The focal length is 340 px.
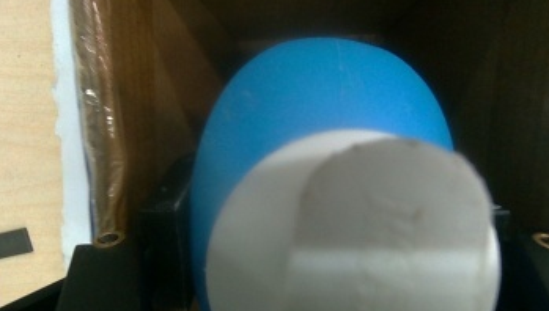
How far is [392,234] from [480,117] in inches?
2.39

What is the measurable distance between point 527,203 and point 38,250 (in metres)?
0.326

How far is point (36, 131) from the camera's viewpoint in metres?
0.263

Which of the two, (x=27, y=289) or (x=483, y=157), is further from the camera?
(x=27, y=289)

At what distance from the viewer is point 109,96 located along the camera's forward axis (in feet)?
0.234

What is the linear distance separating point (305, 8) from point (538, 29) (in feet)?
0.324

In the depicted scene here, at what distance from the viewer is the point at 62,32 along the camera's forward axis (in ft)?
0.771

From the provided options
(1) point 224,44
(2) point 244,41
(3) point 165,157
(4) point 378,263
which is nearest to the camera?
(4) point 378,263

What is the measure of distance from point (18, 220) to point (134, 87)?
0.879 ft

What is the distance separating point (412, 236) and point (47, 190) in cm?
29.2

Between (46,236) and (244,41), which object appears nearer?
(244,41)

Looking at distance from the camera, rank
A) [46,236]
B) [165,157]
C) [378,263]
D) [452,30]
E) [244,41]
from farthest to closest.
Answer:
[46,236] → [244,41] → [452,30] → [165,157] → [378,263]

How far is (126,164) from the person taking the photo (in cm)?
7.8

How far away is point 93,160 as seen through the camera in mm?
71

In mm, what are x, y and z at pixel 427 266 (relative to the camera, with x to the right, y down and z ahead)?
(26, 19, 58)

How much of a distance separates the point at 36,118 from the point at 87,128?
24.2cm

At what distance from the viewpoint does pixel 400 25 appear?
0.173m

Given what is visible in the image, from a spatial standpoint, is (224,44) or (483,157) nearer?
(483,157)

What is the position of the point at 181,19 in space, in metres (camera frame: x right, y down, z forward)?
(-0.031, -0.045, 0.113)

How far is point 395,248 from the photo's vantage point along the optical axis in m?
0.059

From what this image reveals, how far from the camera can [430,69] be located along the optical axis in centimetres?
13.5

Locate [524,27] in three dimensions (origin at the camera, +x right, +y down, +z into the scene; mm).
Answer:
(59, -30, 81)

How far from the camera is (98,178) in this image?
2.87 inches
